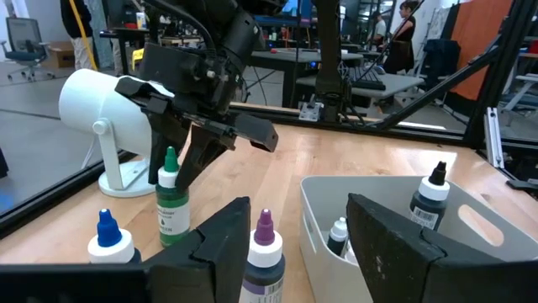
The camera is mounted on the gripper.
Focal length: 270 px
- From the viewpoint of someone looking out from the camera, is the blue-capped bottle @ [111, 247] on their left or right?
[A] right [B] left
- B
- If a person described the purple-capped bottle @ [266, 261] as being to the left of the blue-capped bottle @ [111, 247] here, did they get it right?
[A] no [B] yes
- A
